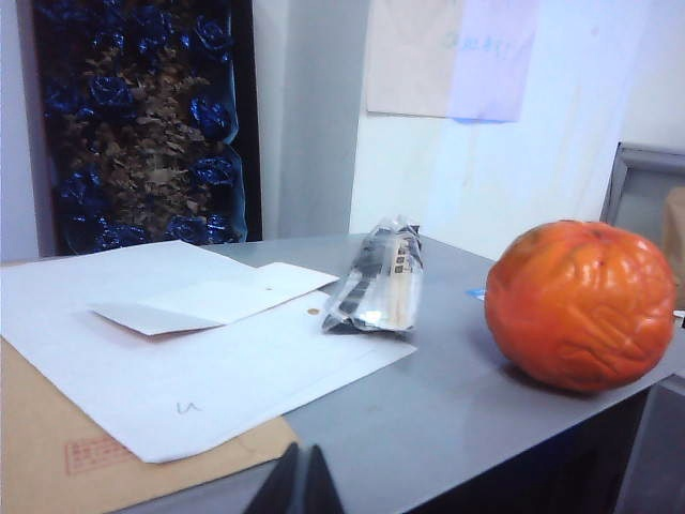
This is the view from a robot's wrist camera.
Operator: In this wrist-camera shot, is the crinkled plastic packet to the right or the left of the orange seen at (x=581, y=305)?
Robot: left
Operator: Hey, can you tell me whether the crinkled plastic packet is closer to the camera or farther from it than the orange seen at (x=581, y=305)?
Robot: farther
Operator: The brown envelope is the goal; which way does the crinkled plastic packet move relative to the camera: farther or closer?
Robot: closer
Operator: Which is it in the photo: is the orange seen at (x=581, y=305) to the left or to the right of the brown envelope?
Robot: right
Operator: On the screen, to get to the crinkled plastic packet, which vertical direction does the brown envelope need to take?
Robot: up
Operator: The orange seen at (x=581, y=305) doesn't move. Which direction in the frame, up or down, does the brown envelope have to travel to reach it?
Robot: up
